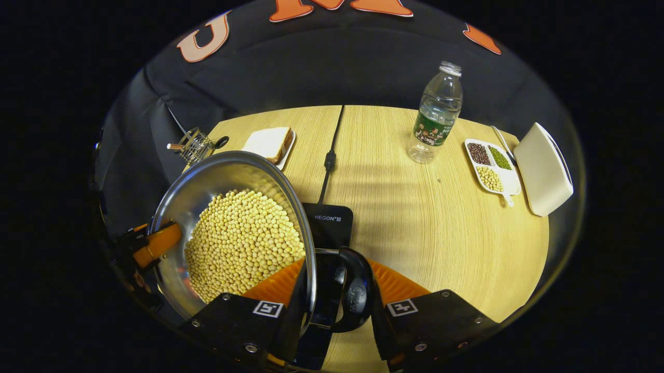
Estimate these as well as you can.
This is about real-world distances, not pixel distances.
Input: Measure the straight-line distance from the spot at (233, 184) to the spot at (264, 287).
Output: 17.4 cm
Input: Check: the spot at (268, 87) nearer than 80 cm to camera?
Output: yes
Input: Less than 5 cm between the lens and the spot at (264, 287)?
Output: no
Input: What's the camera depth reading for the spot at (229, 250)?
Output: 18.3 cm
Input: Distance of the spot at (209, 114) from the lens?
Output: 50.1 cm
